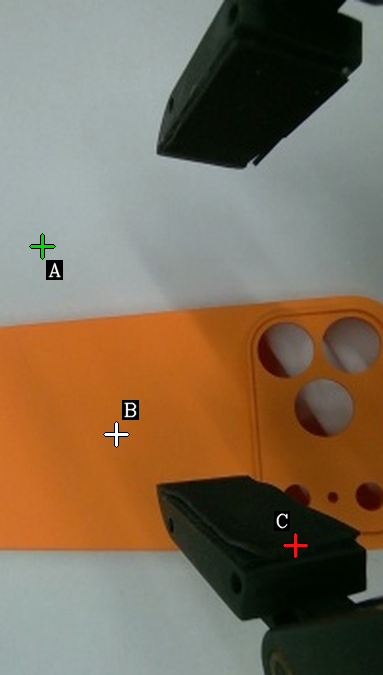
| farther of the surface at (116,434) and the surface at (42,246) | the surface at (42,246) |
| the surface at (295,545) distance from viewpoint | 2.6 inches |
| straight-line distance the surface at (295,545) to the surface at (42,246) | 5.5 inches |
